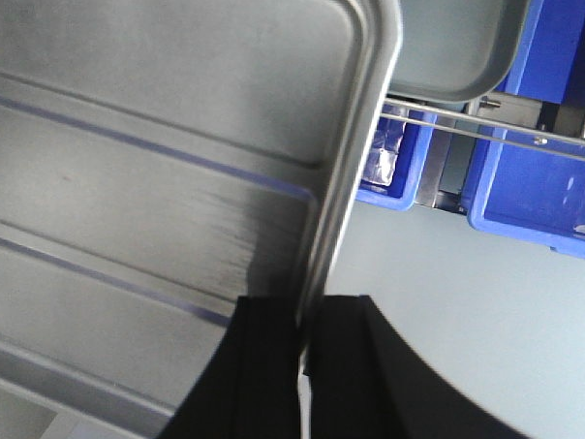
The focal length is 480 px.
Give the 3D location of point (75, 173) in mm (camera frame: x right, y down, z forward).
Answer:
(-63, -13, 141)

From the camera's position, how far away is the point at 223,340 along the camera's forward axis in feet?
0.312

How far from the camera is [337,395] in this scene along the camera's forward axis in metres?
0.082

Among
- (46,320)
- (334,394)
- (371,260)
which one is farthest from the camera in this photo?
(371,260)

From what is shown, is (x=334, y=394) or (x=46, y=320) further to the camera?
(x=46, y=320)

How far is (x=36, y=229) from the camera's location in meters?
0.147

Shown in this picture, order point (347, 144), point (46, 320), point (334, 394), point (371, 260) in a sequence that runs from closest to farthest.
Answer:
1. point (334, 394)
2. point (347, 144)
3. point (46, 320)
4. point (371, 260)

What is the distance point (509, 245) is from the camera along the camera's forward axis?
3.048 ft

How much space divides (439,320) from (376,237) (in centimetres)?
19.9

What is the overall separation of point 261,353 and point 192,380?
0.207ft

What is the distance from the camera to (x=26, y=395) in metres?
0.153

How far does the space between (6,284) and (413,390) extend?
0.135m

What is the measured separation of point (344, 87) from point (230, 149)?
0.112ft

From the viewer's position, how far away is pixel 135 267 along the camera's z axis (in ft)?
0.463

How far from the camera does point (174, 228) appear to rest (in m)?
0.135

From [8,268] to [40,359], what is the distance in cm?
3.0

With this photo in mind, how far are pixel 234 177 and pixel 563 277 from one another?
3.089 ft

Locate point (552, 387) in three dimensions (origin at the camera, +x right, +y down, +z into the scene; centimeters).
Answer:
(49.3, 31.8, 92.3)

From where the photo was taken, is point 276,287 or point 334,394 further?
point 276,287

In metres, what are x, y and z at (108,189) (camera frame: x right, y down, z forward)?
(-0.053, -0.009, 0.139)

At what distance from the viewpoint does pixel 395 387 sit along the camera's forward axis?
7.6cm

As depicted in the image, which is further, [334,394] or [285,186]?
[285,186]

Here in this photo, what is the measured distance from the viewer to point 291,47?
0.116 m
